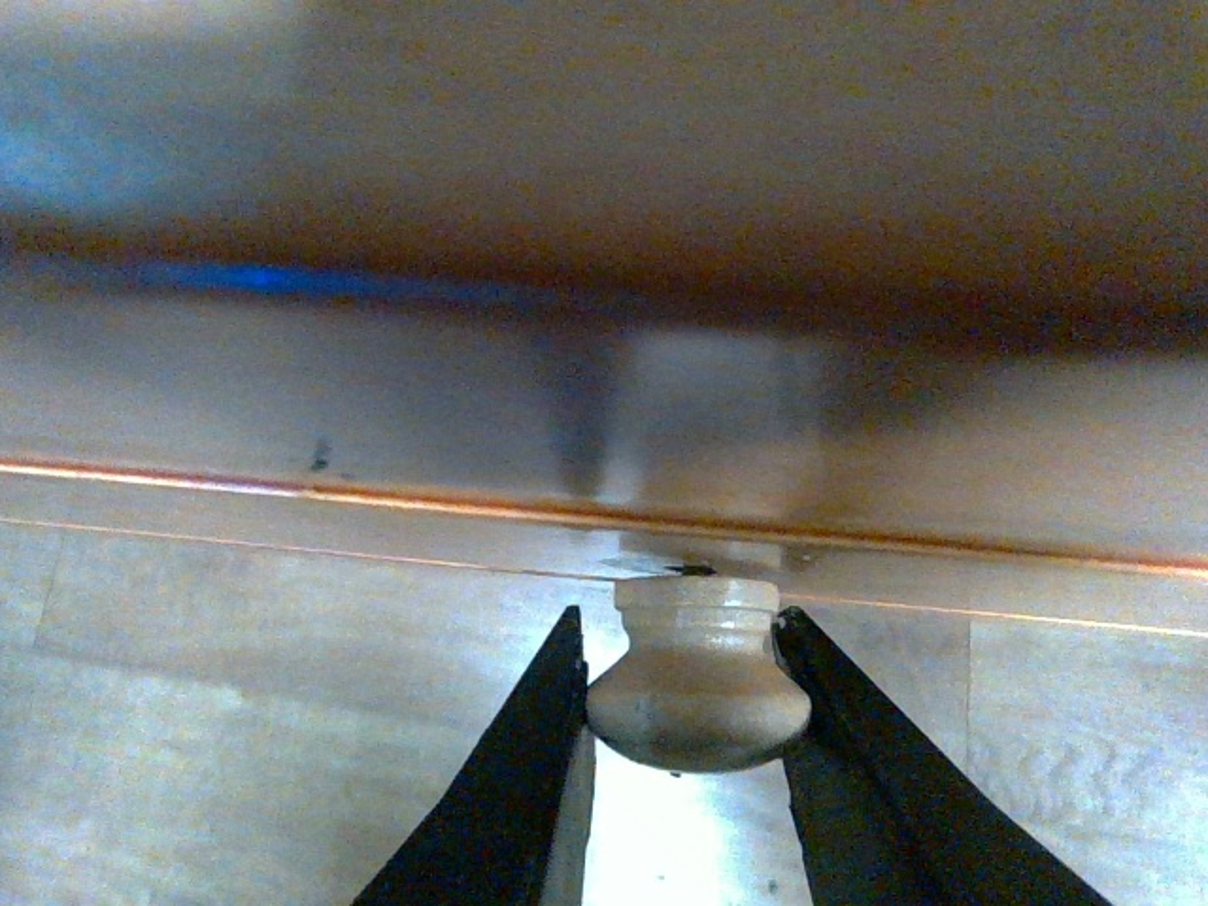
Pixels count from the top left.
Is the round wooden knob at column 699, row 672's width bigger than 0.4 in?
yes
depth of the round wooden knob at column 699, row 672
3.2 in
